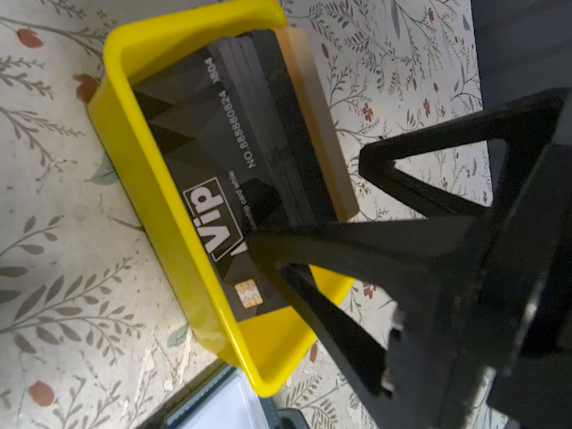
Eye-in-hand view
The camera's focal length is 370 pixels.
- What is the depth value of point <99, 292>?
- 13.1 cm
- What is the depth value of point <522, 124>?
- 15.8 cm
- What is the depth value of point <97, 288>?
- 13.0 cm
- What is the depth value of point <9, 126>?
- 11.1 cm
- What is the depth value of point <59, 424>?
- 11.5 cm
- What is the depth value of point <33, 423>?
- 10.9 cm
